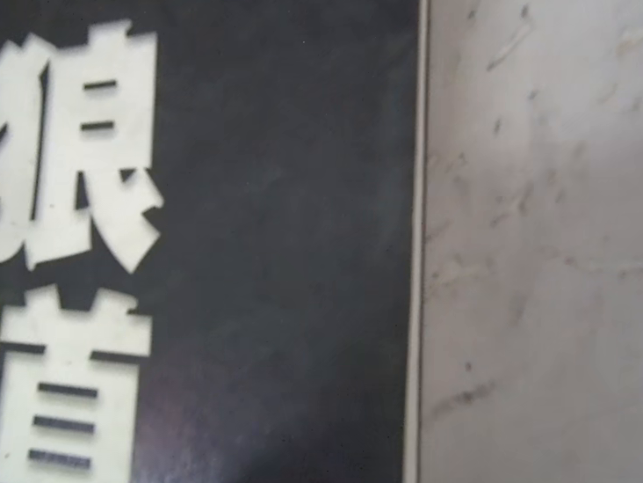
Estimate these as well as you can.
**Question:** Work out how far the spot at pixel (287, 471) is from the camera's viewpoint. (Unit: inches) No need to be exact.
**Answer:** 4

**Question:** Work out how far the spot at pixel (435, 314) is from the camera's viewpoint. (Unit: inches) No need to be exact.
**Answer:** 4

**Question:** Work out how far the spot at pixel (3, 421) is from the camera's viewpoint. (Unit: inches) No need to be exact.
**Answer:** 4

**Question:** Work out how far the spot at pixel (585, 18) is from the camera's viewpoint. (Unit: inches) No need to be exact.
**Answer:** 4

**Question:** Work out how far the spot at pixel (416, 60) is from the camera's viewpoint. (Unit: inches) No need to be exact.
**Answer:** 4

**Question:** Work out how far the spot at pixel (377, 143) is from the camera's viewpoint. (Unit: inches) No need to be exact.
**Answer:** 4

